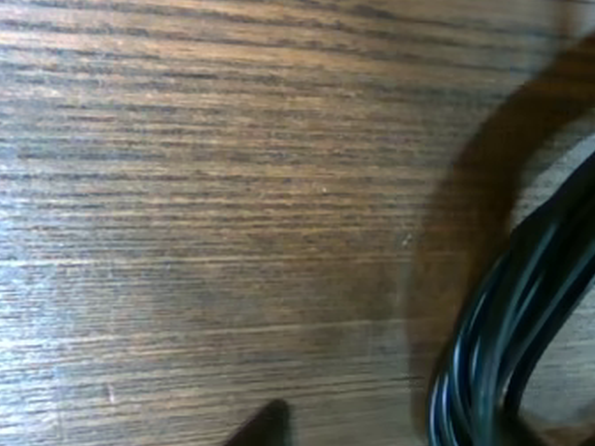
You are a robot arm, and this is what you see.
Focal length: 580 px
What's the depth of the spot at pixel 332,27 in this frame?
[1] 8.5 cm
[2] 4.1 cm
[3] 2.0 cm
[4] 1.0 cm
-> [1] 8.5 cm
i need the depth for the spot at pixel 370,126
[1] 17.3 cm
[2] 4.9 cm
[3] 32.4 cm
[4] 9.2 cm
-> [4] 9.2 cm
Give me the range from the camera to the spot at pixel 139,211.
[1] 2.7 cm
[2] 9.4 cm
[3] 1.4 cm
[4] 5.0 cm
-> [2] 9.4 cm
